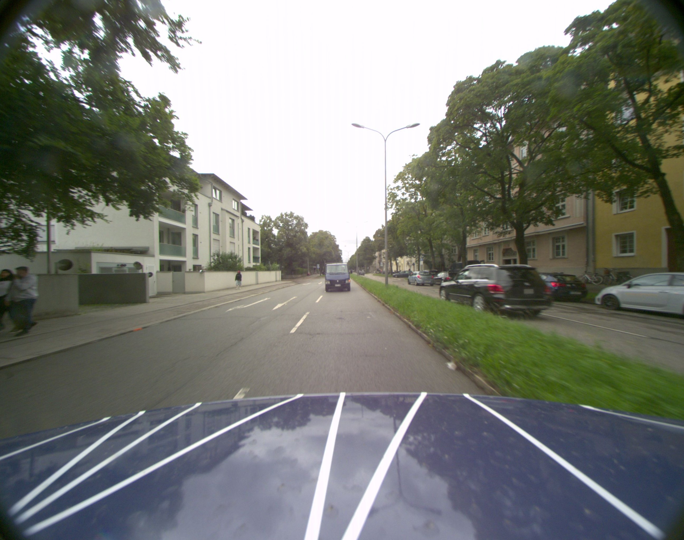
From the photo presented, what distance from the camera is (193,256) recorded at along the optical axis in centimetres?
2194

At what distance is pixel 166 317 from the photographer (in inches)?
378

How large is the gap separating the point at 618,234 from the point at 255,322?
24.7 m

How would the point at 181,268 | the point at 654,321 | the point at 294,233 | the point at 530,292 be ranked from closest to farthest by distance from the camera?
the point at 530,292 → the point at 654,321 → the point at 181,268 → the point at 294,233

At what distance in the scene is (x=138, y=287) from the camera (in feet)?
40.5

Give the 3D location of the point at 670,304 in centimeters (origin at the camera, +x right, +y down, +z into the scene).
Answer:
(1016, 97, 746)

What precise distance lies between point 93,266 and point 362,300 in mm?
14924

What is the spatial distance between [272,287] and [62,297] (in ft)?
58.1

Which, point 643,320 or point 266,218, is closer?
point 643,320

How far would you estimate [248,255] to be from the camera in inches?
1372

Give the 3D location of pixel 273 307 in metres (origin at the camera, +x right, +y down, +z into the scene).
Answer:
(-3.45, 1.70, 11.88)

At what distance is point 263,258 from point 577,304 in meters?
47.8

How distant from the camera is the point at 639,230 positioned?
15880mm

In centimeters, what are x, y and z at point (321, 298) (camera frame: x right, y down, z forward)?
(-131, 155, 1457)

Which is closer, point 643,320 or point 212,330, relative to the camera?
point 212,330

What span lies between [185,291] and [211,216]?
1052 centimetres

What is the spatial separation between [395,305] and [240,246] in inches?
1131

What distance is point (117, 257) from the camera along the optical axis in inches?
578

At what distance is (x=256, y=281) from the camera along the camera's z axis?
93.3ft

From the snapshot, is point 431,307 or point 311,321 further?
point 311,321

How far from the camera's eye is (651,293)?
26.1 ft

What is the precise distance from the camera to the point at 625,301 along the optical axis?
28.3ft

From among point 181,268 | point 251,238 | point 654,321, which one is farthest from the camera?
point 251,238
